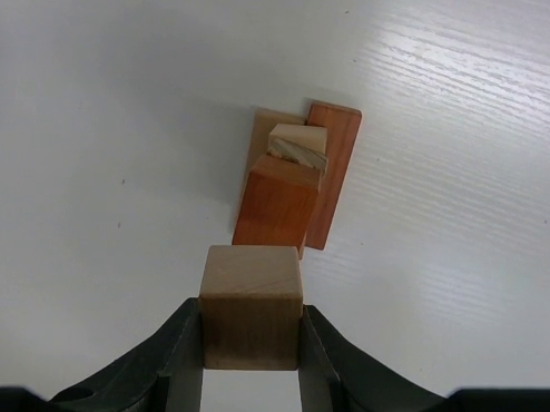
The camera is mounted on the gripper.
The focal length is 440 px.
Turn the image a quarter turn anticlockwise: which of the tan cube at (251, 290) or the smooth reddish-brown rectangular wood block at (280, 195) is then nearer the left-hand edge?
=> The smooth reddish-brown rectangular wood block
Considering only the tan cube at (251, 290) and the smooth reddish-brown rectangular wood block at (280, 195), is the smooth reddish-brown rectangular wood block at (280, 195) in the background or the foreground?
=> The background
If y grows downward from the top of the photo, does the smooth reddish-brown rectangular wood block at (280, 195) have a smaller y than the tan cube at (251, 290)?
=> Yes
